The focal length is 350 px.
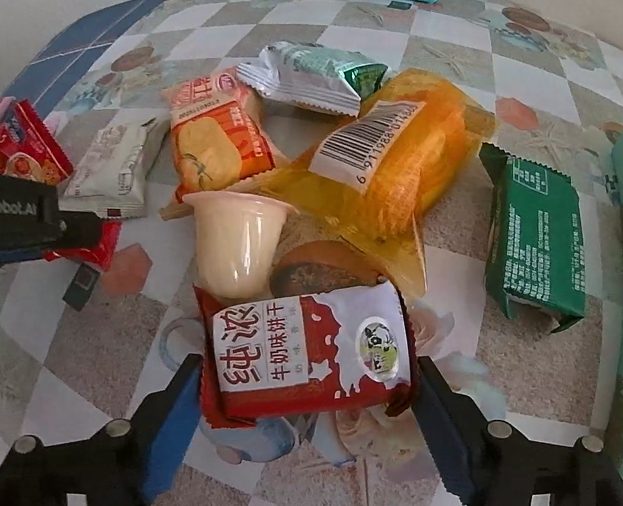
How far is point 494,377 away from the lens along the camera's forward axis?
4.64 inches

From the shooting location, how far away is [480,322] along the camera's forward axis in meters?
0.129

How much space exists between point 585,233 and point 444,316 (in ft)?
0.317

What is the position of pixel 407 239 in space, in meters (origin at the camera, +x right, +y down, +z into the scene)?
(0.037, -0.005, 0.130)

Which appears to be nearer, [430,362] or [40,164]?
[430,362]

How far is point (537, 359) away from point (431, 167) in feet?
0.299

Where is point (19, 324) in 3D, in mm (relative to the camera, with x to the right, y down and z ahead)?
(-179, 42, 153)

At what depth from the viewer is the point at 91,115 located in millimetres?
232

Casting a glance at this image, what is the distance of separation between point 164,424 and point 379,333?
7.1cm

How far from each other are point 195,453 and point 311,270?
92mm

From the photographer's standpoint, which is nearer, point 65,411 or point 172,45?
point 65,411

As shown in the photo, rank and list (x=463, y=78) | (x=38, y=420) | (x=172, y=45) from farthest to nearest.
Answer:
(x=172, y=45) → (x=463, y=78) → (x=38, y=420)

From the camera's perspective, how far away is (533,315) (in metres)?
0.126

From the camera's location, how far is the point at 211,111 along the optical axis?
5.93 inches

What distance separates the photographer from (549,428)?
0.340 feet

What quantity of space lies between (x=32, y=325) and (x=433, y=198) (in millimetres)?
225

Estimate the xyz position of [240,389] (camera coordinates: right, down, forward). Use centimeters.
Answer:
(-2.2, 4.3, 10.2)

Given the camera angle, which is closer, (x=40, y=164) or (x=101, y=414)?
(x=101, y=414)

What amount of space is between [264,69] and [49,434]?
222 millimetres

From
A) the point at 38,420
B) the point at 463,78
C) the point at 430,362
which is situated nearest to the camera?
the point at 430,362

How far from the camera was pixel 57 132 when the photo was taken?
23.2 centimetres

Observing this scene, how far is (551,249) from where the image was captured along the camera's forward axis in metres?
0.112

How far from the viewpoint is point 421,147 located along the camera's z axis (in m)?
0.122
